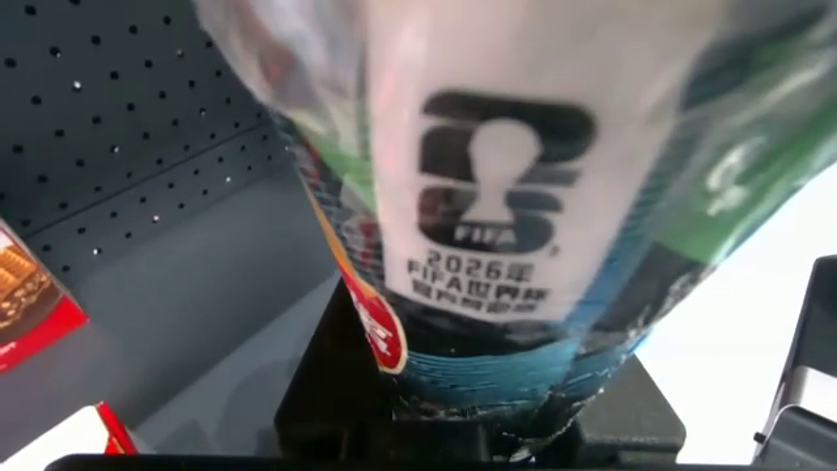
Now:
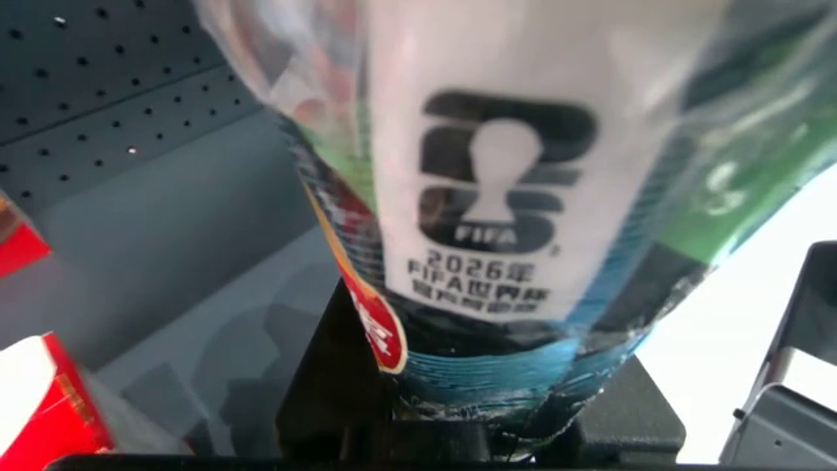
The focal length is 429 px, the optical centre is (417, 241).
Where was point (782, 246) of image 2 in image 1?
[787, 264]
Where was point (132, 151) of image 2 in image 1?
[157, 221]
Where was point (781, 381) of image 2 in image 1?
[798, 402]
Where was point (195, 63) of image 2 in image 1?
[211, 138]
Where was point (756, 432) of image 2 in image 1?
[777, 456]
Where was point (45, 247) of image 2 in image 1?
[83, 316]
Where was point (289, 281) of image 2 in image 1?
[304, 334]
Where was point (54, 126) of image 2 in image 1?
[90, 206]
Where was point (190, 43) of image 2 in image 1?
[206, 122]
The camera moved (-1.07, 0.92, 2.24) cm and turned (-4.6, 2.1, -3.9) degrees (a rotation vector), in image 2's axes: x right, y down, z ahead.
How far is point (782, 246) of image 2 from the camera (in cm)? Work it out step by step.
Match in image 1: (787, 264)
Lens distortion: small
Corrected for the turn = (787, 264) rotated by (4.6, -2.1, 3.9) degrees = (758, 253)
Parallax in x = 758 - 782 = -24 px
Pixels from centre = 758 - 417 = 341 px
Depth = (focal length * move right - pixels from centre * move ahead) / parallax = (429 * (-1.07) - 341 * 2.24) / (-24) = (-459.03 - 763.84) / (-24) = -1222.87 / (-24) = 51.0 cm
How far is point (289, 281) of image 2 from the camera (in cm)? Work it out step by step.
Match in image 1: (304, 334)
Lens distortion: small
Corrected for the turn = (304, 334) rotated by (4.6, -2.1, 3.9) degrees = (284, 291)
Parallax in y = 291 - 281 = 10 px
Pixels from centre = 291 - 241 = 50 px
Depth = (focal length * move down - pixels from centre * move ahead) / parallax = (429 * 0.92 - 50 * 2.24) / 10 = (394.68 - 112) / 10 = 282.68 / 10 = 28.3 cm
